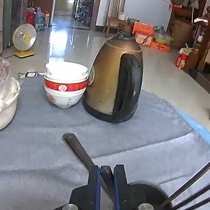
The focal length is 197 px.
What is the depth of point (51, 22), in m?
4.00
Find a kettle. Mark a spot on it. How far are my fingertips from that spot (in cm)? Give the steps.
Where the fingertips would meet: pixel (103, 171), depth ≈ 13.1 cm
Kettle: pixel (115, 80), depth ≈ 47.1 cm
Ahead = object depth - fingertip depth = 47.1 - 13.1 = 34.0 cm
Right of the fingertips ≈ 2.8 cm
Down from the fingertips ≈ -13.3 cm
Distance = √(ahead² + right² + down²) = √(34.0² + 2.8² + (-13.3)²) = 36.6 cm
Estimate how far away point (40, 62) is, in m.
2.29
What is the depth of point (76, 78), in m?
0.48
